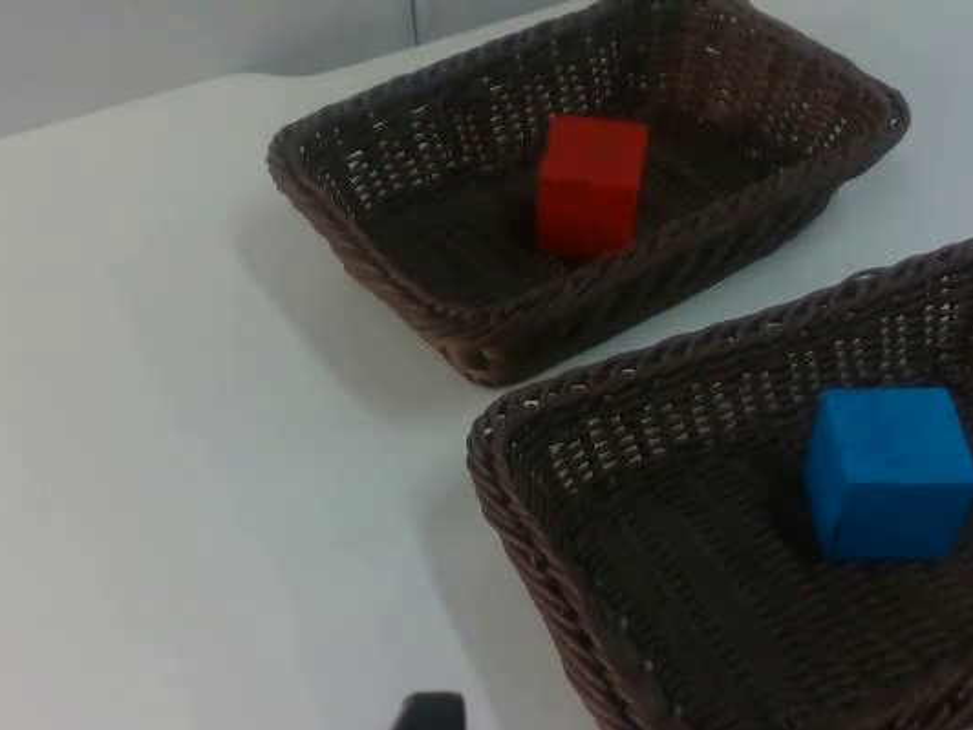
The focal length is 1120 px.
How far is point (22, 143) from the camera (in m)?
0.69
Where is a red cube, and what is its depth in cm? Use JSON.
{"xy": [593, 163], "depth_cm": 54.7}
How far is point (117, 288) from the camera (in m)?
0.60
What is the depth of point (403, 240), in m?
0.60
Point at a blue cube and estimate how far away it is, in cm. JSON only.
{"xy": [889, 474], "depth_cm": 42.3}
